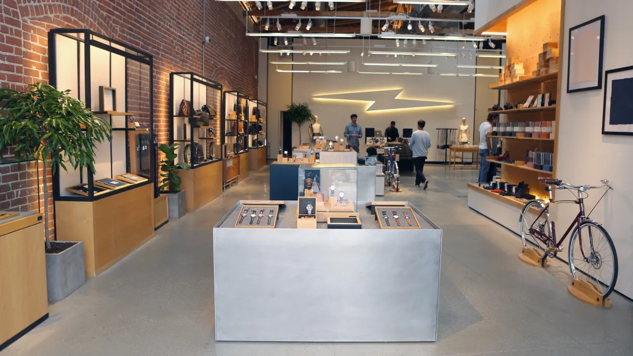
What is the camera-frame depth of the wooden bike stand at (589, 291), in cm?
425.0
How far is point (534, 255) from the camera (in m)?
5.43
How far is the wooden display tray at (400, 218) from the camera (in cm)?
351.2
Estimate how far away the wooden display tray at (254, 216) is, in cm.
353.5
